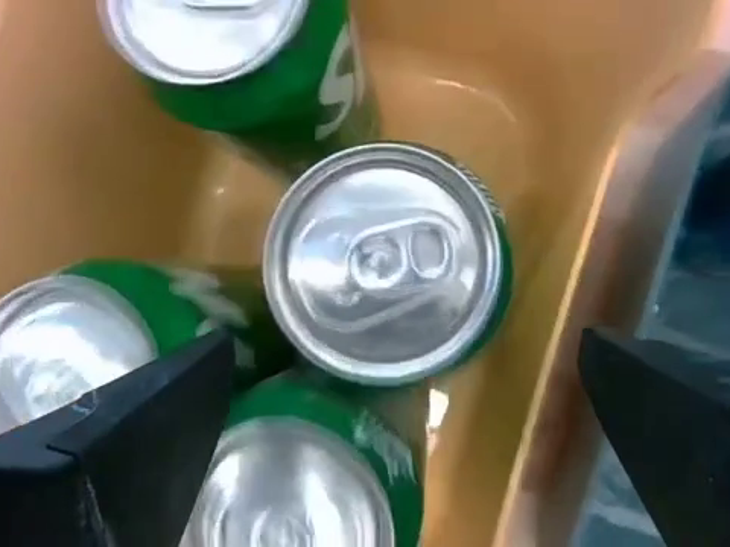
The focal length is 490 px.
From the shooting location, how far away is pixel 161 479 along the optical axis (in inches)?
3.04

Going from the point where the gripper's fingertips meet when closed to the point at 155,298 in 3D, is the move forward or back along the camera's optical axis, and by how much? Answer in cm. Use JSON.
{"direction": "forward", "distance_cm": 2.5}

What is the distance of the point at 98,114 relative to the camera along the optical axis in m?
0.17

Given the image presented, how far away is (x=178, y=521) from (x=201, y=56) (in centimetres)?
11.1

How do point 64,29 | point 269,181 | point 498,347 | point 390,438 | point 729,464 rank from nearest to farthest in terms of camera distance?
point 729,464 < point 390,438 < point 64,29 < point 498,347 < point 269,181

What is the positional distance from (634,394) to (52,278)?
0.14 meters

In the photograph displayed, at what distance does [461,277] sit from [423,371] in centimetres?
2.4

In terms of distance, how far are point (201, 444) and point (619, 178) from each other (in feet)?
0.47

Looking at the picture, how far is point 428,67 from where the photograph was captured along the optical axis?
0.768 feet

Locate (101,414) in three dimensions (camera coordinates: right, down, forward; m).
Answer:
(-0.036, 0.019, 0.068)

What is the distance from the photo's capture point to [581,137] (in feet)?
0.57

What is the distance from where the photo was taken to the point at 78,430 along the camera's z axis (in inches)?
2.51

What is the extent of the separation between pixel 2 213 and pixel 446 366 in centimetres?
14.2

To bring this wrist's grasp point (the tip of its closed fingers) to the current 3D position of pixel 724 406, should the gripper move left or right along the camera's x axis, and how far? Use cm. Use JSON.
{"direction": "right", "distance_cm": 3.9}

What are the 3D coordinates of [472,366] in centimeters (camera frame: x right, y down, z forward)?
(4.9, 4.3, 22.6)

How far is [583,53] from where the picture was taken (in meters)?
0.17

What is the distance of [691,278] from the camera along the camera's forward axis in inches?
8.59

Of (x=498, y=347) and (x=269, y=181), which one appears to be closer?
(x=498, y=347)

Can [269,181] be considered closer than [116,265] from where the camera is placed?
No

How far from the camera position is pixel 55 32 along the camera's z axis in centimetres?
15.1

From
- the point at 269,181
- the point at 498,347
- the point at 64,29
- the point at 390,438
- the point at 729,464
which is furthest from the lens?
the point at 269,181

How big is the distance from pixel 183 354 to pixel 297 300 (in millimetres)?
39

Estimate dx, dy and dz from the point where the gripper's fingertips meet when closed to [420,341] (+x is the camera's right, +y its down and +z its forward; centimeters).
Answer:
(0.1, -0.2, 0.7)

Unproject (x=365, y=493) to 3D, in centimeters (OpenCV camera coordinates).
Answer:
(0.0, 5.2, 11.8)

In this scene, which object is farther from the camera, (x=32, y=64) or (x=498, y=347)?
(x=498, y=347)

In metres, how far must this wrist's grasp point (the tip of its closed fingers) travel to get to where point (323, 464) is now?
0.04

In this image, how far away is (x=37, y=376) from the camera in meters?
0.13
